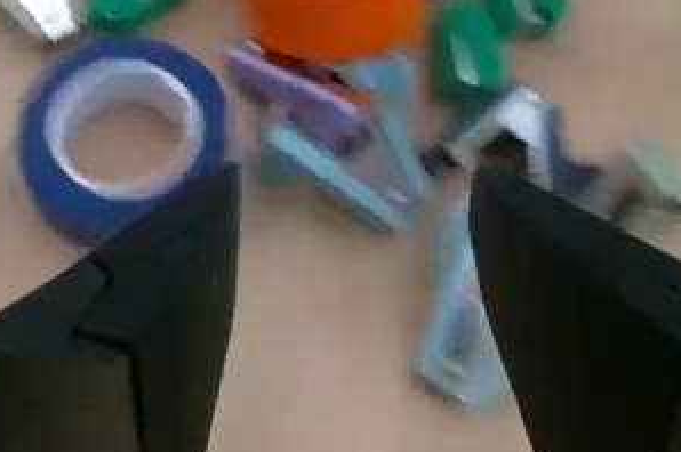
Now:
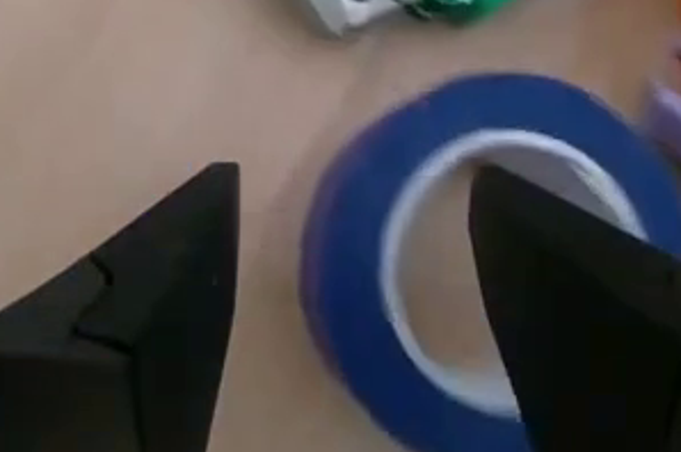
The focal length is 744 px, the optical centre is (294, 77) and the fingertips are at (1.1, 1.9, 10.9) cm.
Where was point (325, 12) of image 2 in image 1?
[33, 32]
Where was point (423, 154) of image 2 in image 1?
[75, 80]
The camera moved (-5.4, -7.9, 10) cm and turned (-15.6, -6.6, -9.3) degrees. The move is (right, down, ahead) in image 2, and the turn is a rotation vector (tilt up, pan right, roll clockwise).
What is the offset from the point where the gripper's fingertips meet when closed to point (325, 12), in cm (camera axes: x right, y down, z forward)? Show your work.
Match in image 1: (33, 32)
Lens distortion: small
Corrected for the turn = (33, 32) rotated by (15.6, 6.6, 9.3) degrees = (141, -211)
Parallax in y = -211 - 12 = -223 px
Pixels from centre = -211 - 77 = -288 px
Depth = (focal length * move down - pixels from centre * move ahead) / parallax = (744 * (-7.9) - (-288) * 10) / (-223) = (-5877.6 - (-2880)) / (-223) = -2997.6 / (-223) = 13.4 cm
Right of the camera = (x - centre x) * depth / focal length = (325 - 294) * 13.4 / 744 = 0.6 cm
Down from the camera = (y - centre y) * depth / focal length = (12 - 77) * 13.4 / 744 = -1.2 cm
Offset = (right, down, depth) - fingertips = (0.6, -1.2, 13.4) - (1.1, 1.9, 10.9) = (-0.5, -3.1, 2.5) cm
Would closing now pinch that exact spot? no
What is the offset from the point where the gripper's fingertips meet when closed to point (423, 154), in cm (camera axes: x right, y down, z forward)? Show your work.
Match in image 1: (75, 80)
Lens distortion: small
Corrected for the turn = (75, 80) rotated by (15.6, 6.6, 9.3) degrees = (177, -154)
Parallax in y = -154 - 154 = -308 px
Pixels from centre = -154 - 77 = -231 px
Depth = (focal length * move down - pixels from centre * move ahead) / parallax = (744 * (-7.9) - (-231) * 10) / (-308) = (-5877.6 - (-2310)) / (-308) = -3567.6 / (-308) = 11.6 cm
Right of the camera = (x - centre x) * depth / focal length = (423 - 294) * 11.6 / 744 = 2.0 cm
Down from the camera = (y - centre y) * depth / focal length = (154 - 77) * 11.6 / 744 = 1.2 cm
Offset = (right, down, depth) - fingertips = (2.0, 1.2, 11.6) - (1.1, 1.9, 10.9) = (0.9, -0.7, 0.7) cm
Would closing now pinch that exact spot? maybe
